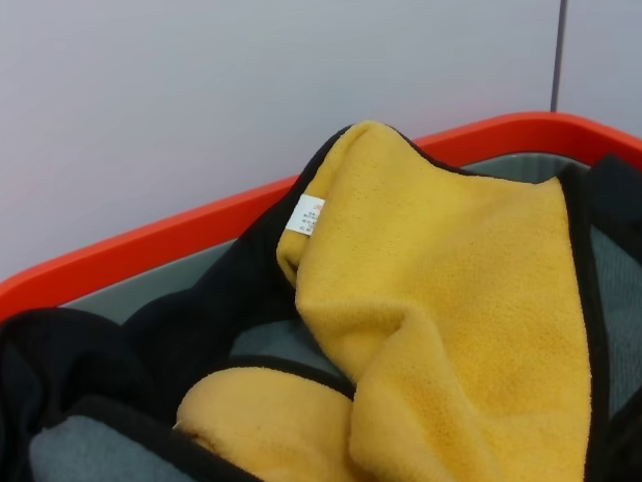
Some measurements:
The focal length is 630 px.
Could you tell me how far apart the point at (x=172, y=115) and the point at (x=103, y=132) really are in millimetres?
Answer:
39
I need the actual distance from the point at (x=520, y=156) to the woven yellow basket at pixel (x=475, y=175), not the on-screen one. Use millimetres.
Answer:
Not visible.
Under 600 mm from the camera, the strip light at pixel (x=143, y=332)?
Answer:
No strip light in view.
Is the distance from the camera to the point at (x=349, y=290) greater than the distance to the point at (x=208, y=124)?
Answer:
No.
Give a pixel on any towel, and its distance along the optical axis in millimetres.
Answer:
(x=455, y=324), 268 mm
